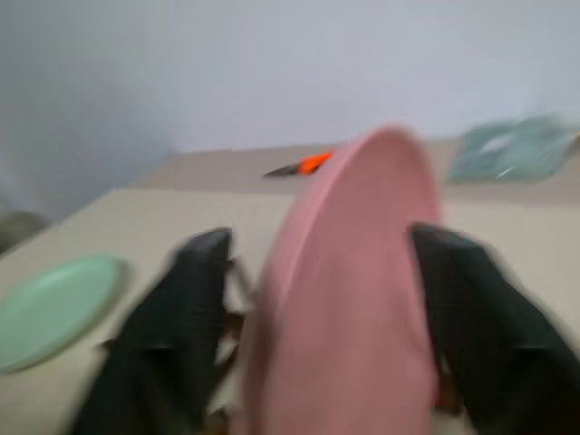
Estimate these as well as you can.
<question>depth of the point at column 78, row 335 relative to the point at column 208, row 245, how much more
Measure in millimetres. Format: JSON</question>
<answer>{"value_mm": 344}</answer>
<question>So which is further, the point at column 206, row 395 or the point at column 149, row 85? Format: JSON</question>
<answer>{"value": "point at column 149, row 85"}</answer>
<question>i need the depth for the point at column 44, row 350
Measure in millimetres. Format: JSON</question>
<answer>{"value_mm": 411}</answer>
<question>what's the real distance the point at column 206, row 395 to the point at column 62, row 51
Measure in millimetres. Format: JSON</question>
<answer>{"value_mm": 1091}</answer>
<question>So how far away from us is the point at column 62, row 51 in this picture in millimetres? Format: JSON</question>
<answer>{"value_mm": 896}</answer>
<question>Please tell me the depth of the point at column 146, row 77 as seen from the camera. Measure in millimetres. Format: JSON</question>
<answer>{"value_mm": 843}</answer>
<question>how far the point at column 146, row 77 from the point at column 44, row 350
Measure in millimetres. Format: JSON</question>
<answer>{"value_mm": 653}</answer>
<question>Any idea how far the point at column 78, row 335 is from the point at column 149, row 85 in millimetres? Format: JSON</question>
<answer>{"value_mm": 629}</answer>
